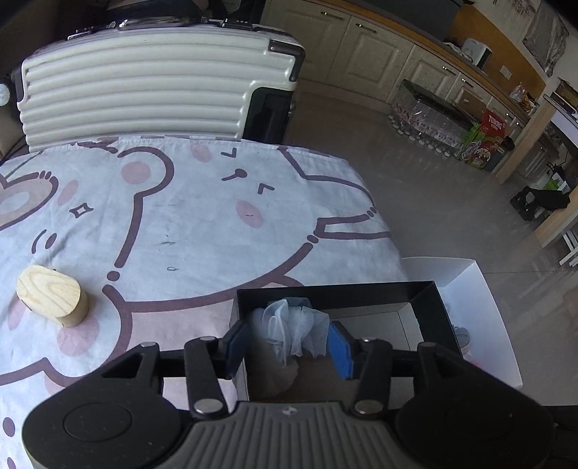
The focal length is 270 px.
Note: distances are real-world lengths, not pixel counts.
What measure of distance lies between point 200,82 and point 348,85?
3.436 feet

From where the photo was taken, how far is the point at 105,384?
0.054m

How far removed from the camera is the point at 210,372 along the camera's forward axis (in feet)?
0.236

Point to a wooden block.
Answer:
[52,295]

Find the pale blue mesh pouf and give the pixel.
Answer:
[293,326]

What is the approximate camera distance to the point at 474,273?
0.487 metres

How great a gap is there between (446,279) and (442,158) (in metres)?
0.923

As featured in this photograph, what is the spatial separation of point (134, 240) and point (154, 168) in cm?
12.3

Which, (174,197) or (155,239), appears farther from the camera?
(174,197)

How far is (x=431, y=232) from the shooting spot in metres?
0.739

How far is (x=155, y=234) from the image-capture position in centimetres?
26.8

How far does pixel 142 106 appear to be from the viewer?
0.331 m

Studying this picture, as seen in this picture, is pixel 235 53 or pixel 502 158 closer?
pixel 235 53

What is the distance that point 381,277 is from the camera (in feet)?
1.005

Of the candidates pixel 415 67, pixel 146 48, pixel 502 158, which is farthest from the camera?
pixel 502 158

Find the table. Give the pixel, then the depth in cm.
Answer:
(202, 217), 30.0 cm

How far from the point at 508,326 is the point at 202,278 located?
0.917 m

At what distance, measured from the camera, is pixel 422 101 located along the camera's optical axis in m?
1.020

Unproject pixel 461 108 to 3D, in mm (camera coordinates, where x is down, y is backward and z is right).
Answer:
(-726, -1168, 951)

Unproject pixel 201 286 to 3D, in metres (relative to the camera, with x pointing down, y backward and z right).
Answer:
(0.049, -0.245, -0.083)
